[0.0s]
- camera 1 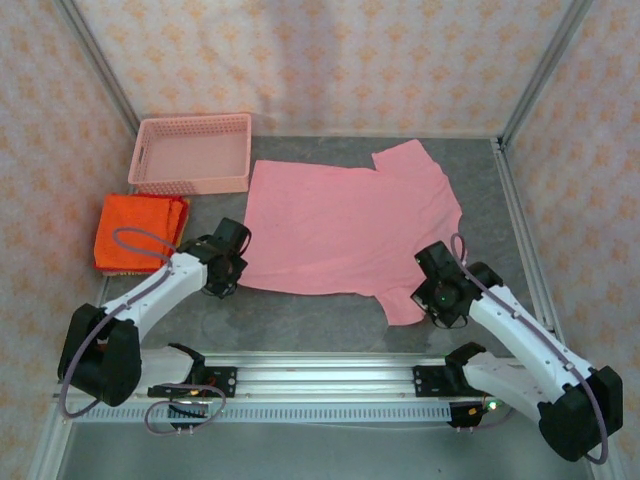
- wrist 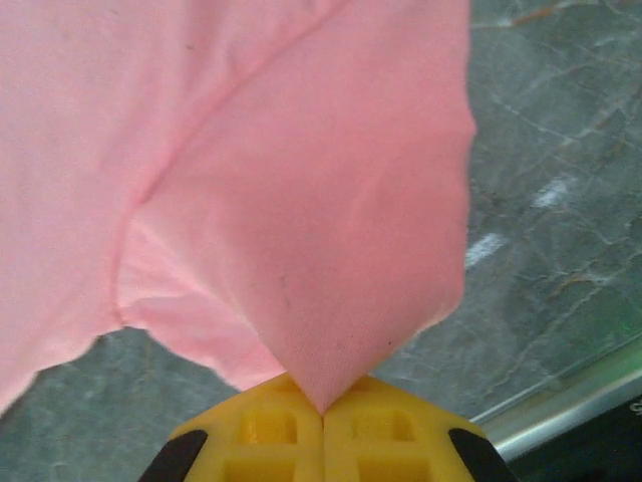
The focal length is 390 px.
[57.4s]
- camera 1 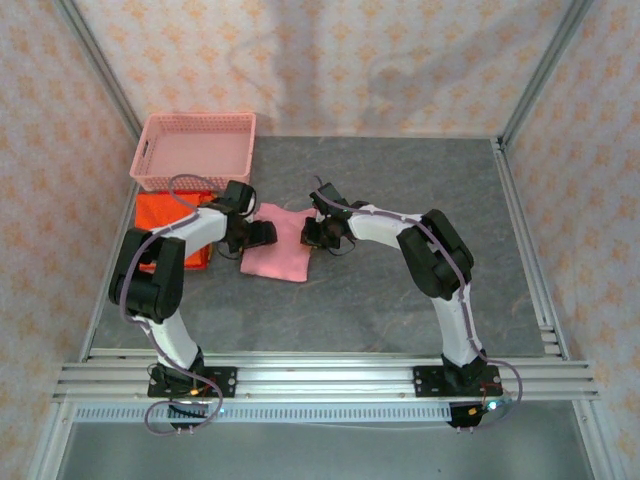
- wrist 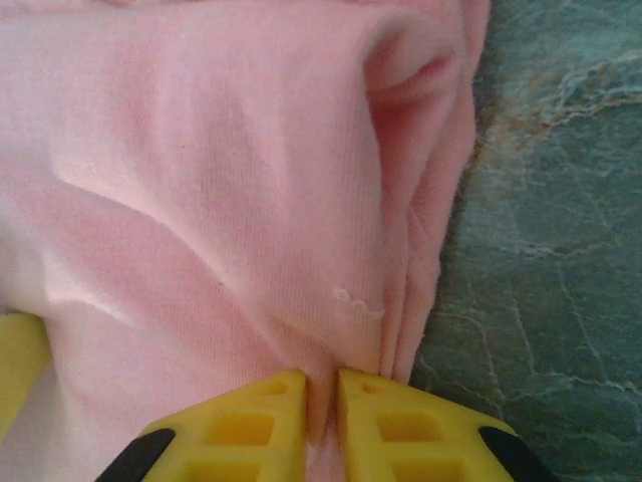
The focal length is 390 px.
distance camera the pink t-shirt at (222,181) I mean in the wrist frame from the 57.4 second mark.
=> 8.5 cm
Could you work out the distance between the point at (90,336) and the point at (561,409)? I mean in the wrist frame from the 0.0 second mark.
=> 22.4 cm
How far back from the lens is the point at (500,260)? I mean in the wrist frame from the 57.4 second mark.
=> 7.2 cm
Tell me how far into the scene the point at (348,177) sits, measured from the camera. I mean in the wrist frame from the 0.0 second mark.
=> 14.1 cm
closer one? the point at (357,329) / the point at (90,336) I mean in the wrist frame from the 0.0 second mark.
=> the point at (357,329)
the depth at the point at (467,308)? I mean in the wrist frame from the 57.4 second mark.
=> 7.7 cm
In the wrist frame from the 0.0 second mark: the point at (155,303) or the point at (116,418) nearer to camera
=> the point at (155,303)
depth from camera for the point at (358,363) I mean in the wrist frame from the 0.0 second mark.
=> 8.5 cm
